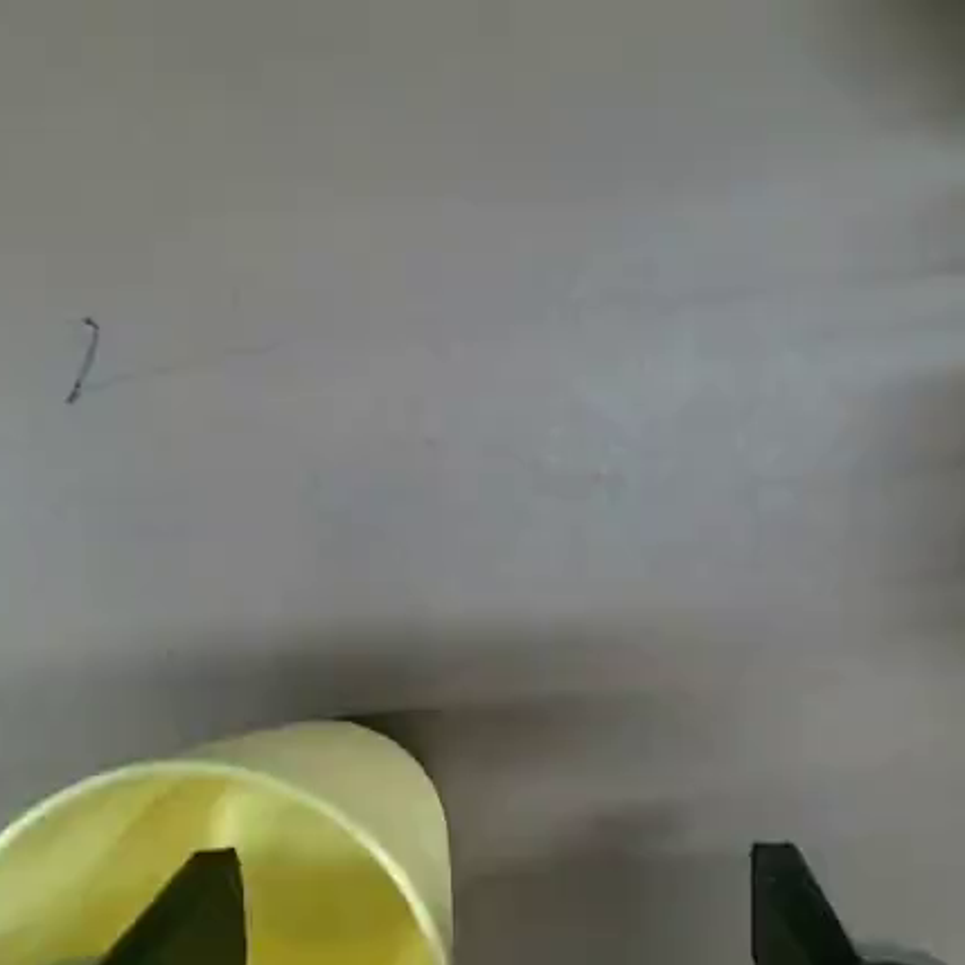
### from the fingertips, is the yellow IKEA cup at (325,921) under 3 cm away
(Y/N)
N

